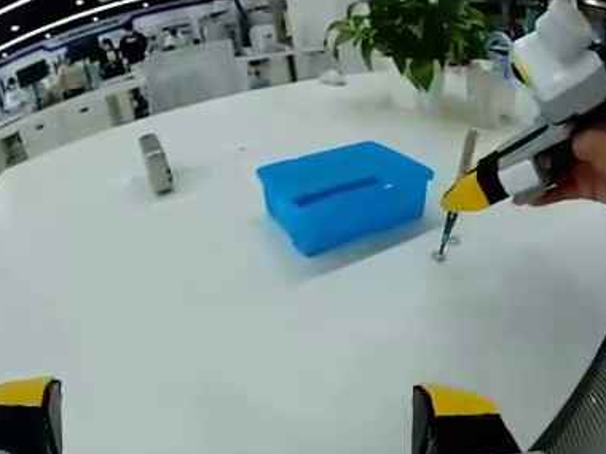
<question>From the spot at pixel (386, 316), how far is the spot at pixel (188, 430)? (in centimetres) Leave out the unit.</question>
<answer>17</answer>
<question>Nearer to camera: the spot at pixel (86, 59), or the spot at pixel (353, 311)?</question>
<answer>spot at pixel (353, 311)</answer>
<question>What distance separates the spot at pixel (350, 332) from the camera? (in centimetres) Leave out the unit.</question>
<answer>25</answer>
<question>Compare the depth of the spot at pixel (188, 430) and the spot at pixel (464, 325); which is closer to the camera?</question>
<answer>spot at pixel (188, 430)</answer>
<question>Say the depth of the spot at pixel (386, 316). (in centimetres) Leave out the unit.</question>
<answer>26</answer>
